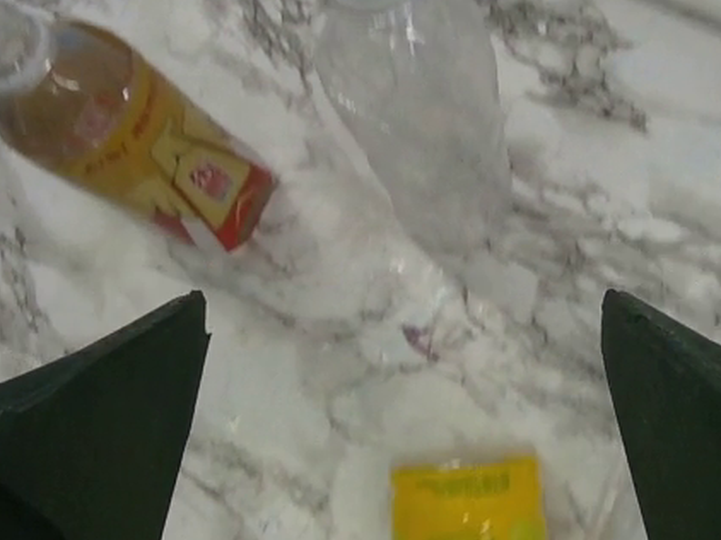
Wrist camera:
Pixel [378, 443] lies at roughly 35.2 cm from the camera.
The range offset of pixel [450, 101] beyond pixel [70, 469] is 12.2 cm.
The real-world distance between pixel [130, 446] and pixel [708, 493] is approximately 9.1 cm.
